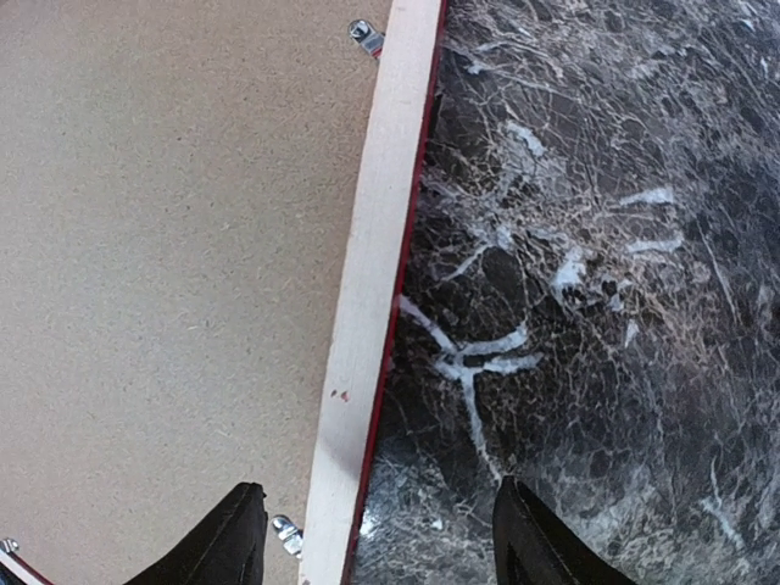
**What's the forward offset of the board seen at 171,244 from the fingertips along the tool axis?**
~6.8 centimetres

**Gripper needs to face the board seen at 171,244. What's the shift across and up/down?**
left by 7.5 centimetres, up by 4.4 centimetres

